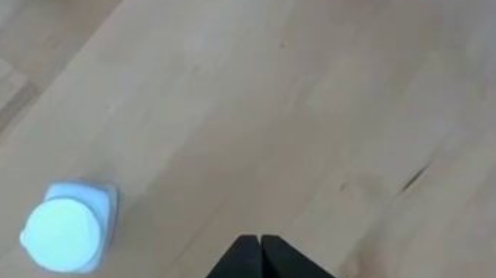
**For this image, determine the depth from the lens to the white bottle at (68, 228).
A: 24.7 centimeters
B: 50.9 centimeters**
A

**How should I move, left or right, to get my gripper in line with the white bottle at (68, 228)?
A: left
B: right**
A

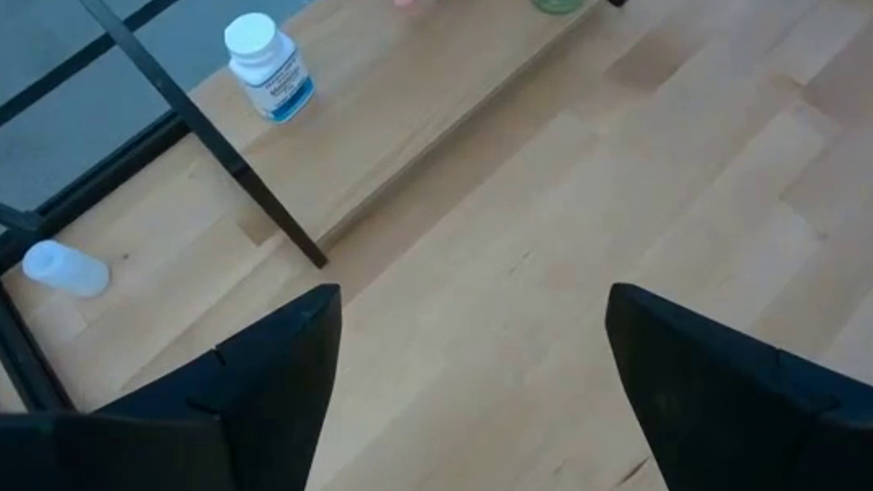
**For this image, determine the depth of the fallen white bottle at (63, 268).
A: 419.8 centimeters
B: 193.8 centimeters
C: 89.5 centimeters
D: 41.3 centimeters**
D

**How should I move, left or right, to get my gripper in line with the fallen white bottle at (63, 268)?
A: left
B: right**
A

